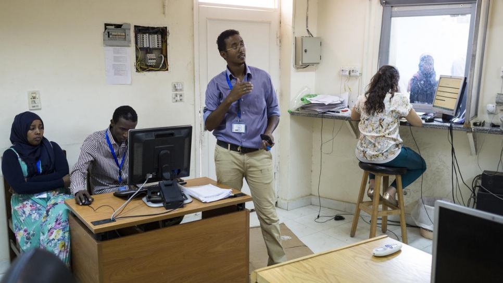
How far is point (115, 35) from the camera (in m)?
3.48
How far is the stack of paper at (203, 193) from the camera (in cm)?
255.9
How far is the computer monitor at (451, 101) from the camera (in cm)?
360.9
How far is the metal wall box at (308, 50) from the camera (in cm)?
430.5
